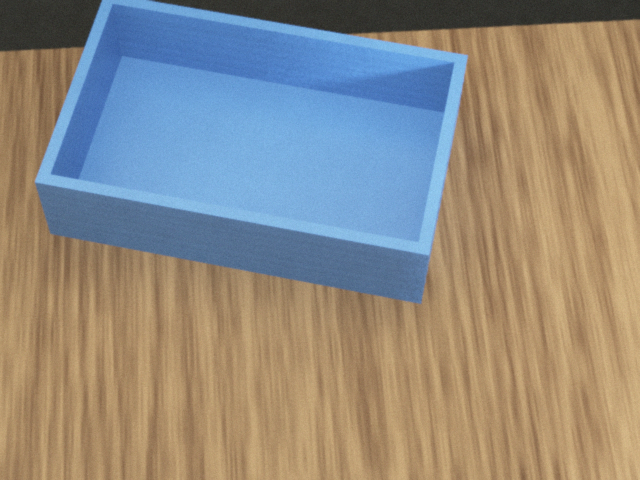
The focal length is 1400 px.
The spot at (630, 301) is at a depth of 43.8 cm.
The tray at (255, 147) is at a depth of 46.3 cm.
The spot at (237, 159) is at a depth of 46.0 cm.
